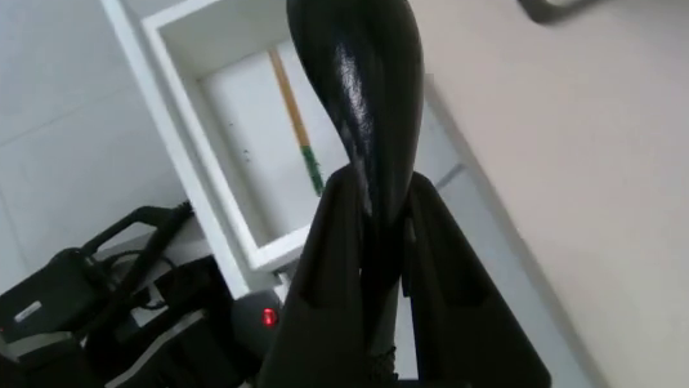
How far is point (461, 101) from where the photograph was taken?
0.573 ft

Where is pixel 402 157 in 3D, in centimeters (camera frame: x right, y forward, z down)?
(1.4, 10.3, -0.9)

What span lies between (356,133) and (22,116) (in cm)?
126.0

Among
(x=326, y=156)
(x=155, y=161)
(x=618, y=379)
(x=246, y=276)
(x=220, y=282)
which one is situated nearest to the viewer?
(x=618, y=379)

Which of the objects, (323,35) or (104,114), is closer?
(323,35)

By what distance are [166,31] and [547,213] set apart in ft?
1.62

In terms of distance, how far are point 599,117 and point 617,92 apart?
0.048 feet

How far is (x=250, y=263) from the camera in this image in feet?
1.45

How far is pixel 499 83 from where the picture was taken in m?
0.18

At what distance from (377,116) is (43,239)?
1153 millimetres

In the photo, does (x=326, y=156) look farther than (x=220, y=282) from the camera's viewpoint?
No

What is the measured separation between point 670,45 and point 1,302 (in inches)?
33.90

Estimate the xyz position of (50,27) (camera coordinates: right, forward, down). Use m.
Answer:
(-0.759, 1.083, -0.431)

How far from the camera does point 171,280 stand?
72.4 centimetres

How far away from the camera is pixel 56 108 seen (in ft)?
3.42

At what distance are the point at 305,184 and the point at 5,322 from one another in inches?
20.39

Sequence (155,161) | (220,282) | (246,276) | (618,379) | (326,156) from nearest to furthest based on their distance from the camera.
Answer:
(618,379)
(246,276)
(326,156)
(220,282)
(155,161)

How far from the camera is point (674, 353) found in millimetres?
157

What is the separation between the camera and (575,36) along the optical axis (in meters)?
0.18

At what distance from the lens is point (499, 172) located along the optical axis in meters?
0.17

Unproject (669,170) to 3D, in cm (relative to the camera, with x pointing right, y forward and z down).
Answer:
(13.3, 16.9, -1.0)

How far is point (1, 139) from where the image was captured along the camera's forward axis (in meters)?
1.05

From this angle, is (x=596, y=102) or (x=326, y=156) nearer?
(x=596, y=102)
